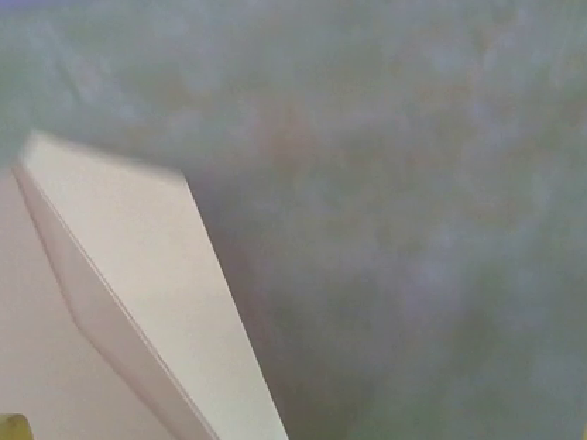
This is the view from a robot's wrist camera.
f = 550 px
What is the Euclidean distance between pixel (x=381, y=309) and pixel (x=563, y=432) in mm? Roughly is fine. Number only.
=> 72
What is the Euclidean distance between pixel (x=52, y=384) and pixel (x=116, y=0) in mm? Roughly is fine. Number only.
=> 271
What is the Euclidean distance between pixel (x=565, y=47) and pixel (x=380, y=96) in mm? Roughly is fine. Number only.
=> 104
